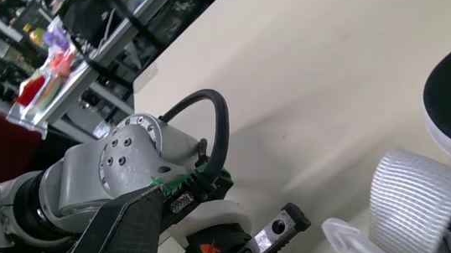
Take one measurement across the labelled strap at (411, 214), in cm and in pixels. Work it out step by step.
True size ≈ 2.6 cm
Edges: (384, 250), (447, 167)
Size in the image = √((447 − 384)² + (250 − 167)²) = 104 px
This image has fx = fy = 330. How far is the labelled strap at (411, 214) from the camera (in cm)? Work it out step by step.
Depth = focal length × true size ÷ size in the image = 330 × 2.6 ÷ 104 = 8.2 cm
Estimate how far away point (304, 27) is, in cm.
32.7
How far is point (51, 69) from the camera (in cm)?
123.2
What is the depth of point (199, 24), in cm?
54.1
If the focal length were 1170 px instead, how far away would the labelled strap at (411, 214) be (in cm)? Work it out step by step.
Depth = focal length × true size ÷ size in the image = 1170 × 2.6 ÷ 104 = 29.2 cm
